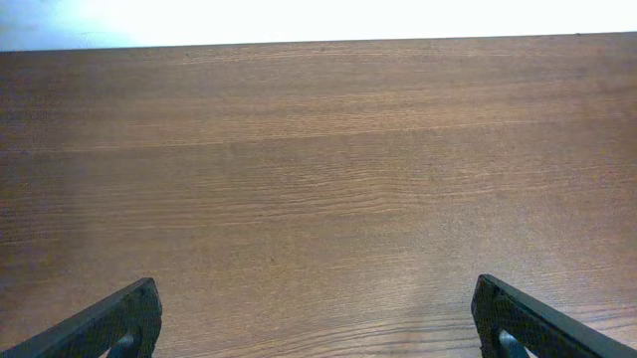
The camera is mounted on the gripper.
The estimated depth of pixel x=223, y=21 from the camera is 412mm.
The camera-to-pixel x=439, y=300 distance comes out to 380mm.
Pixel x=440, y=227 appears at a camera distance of 405mm.
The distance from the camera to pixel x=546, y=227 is 417mm.
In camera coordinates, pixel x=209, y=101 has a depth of 426mm.
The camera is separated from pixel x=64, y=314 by 343mm.
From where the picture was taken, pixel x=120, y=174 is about 390mm away.
